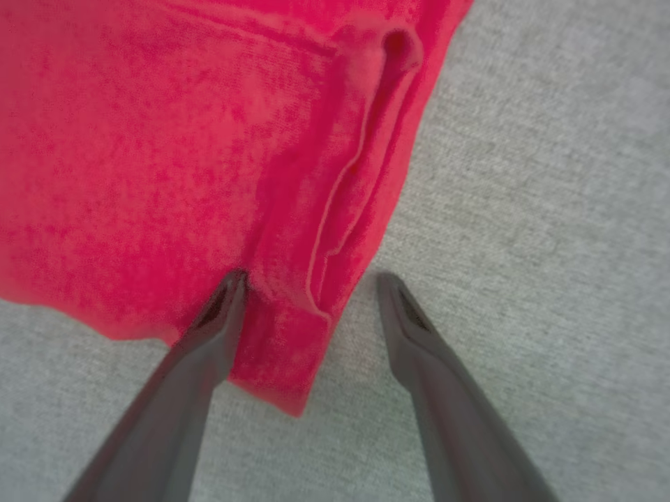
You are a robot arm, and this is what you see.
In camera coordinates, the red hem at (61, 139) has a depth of 8.3 cm.
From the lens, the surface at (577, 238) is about 9.5 cm away.
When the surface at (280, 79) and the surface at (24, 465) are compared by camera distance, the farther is the surface at (24, 465).
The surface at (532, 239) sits 9.5 cm from the camera.
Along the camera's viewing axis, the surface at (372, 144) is 8.4 cm out.
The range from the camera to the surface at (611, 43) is 8.7 cm.
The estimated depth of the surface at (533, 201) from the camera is 9.3 cm.
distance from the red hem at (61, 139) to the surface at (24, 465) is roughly 12.3 cm
